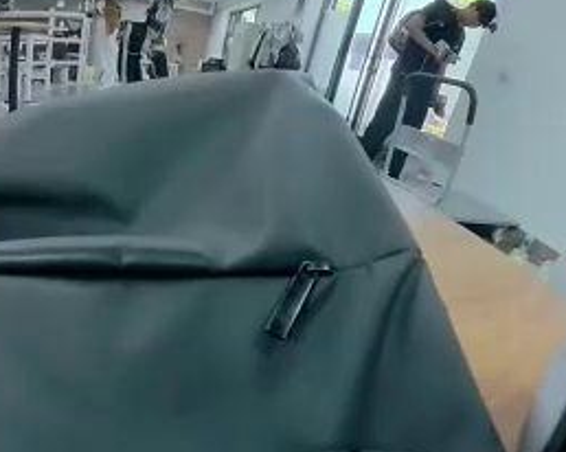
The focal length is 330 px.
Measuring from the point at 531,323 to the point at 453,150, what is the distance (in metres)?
1.537

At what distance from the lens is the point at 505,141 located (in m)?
2.293

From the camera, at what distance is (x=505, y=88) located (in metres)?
2.290

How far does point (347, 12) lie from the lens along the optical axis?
4.655 m

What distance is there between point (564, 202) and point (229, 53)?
21.202 feet

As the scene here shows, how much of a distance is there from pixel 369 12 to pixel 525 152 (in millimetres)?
3321

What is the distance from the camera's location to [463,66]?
278.9 centimetres

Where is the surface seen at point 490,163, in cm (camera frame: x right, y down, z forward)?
(168.2, -58.0, 241.6)

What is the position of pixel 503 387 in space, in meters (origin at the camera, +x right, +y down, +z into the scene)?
(0.152, 0.110, 0.178)

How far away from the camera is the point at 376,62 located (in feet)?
13.581

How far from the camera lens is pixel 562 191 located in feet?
6.102

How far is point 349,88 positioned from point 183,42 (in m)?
4.114

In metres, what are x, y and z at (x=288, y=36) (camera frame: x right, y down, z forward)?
(0.002, -3.044, 5.126)

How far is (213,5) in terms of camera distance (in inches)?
259.81

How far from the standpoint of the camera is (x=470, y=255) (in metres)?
0.397

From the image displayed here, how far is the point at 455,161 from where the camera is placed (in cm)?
157.0
